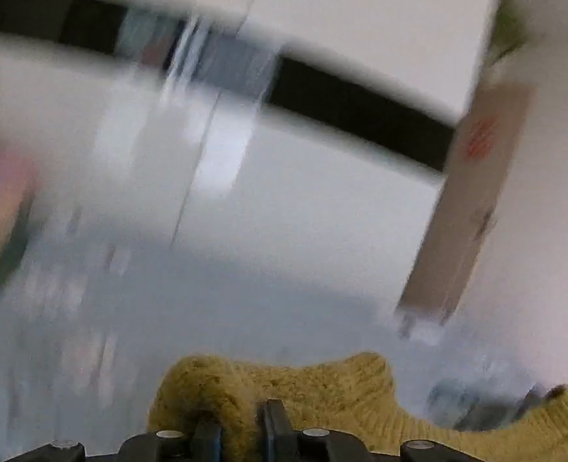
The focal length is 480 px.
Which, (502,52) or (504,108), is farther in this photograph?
(504,108)

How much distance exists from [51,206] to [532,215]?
2714mm

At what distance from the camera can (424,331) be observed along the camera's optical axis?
1496mm

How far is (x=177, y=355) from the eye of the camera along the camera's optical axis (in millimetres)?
709

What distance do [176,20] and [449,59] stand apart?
1153 mm

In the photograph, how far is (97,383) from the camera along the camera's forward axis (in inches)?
21.59

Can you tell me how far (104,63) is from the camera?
1.58 m

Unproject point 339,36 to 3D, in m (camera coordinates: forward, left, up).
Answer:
(1.802, -0.225, 0.770)

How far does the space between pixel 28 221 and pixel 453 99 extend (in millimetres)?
1745

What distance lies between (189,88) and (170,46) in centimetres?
17.4

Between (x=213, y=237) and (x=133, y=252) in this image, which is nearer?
(x=133, y=252)

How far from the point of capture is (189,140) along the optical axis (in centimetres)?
172.9

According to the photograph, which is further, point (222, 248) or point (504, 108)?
point (504, 108)

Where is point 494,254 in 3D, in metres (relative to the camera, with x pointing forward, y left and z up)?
(3.047, -1.417, -0.123)

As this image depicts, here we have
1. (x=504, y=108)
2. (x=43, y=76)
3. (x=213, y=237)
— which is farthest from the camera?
(x=504, y=108)

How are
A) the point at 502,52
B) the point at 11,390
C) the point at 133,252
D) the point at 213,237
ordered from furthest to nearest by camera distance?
the point at 502,52
the point at 213,237
the point at 133,252
the point at 11,390

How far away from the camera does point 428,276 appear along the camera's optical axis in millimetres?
3543

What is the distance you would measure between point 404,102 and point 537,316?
62.58 inches

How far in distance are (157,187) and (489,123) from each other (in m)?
2.67

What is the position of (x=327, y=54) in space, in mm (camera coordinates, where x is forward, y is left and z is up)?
(1806, -174, 690)

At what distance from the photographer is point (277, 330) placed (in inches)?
41.28

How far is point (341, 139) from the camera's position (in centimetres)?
189.6

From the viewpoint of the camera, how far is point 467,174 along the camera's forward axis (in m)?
3.48
